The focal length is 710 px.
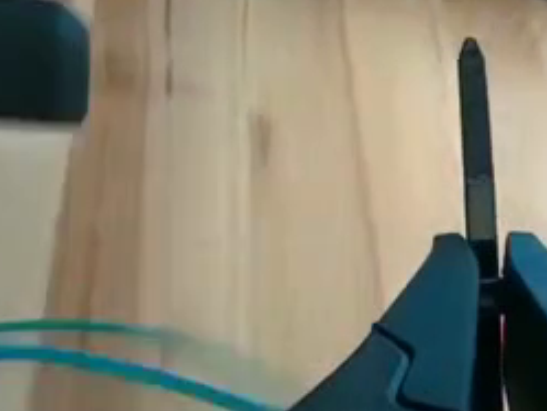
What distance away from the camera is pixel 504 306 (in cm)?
8.7

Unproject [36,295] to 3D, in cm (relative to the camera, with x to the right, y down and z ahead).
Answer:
(-5.9, 2.2, 20.3)

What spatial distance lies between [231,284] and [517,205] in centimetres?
10.7

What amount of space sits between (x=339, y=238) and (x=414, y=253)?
0.03 metres

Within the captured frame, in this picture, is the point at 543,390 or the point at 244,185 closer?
the point at 543,390

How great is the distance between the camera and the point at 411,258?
0.750ft

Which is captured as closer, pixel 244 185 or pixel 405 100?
pixel 244 185

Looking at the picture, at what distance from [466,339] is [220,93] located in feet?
0.64

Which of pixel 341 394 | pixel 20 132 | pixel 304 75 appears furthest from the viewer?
pixel 304 75

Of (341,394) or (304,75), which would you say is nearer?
(341,394)

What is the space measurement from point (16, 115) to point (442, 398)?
118 mm

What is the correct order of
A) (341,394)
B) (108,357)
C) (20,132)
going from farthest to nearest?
1. (20,132)
2. (108,357)
3. (341,394)

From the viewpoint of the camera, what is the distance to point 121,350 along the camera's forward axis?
0.20m

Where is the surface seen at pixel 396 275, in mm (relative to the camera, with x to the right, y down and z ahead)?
(39, 22, 224)

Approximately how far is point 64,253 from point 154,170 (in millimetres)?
37

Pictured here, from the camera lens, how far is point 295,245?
0.22 m

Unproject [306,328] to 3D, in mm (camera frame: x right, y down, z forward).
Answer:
(10, 35, 209)

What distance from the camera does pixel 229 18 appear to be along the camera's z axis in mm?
274

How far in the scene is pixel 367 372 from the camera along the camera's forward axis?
0.07 m

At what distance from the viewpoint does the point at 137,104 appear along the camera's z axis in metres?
0.24

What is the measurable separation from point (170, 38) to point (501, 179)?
0.424ft

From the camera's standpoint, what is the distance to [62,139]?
231 mm

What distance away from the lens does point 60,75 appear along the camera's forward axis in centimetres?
15.2
